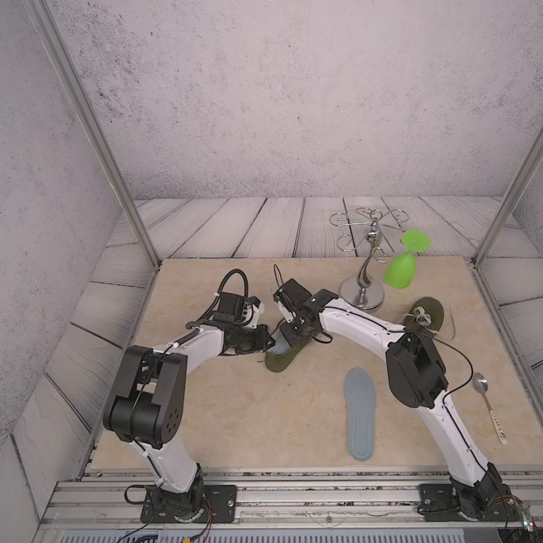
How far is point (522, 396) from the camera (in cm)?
91.0
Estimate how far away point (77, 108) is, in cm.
84.0
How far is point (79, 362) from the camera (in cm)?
83.9
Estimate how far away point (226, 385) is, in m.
0.935
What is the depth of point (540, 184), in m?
0.957
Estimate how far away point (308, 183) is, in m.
1.045
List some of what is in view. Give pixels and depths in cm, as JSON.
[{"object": "metal spoon", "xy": [502, 437], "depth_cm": 82.8}, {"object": "hanging green plastic wine glass", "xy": [400, 270], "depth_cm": 96.6}, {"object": "silver metal glass stand", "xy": [368, 228], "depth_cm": 92.4}, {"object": "aluminium rail base", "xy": [305, 497], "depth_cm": 76.1}]
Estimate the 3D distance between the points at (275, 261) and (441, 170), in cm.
61.1
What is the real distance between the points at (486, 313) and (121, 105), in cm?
120.6
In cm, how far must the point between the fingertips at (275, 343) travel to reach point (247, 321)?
13.6
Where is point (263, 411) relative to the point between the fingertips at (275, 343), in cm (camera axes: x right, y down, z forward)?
-2.9, 16.4, -6.3
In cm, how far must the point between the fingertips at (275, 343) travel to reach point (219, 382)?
18.8
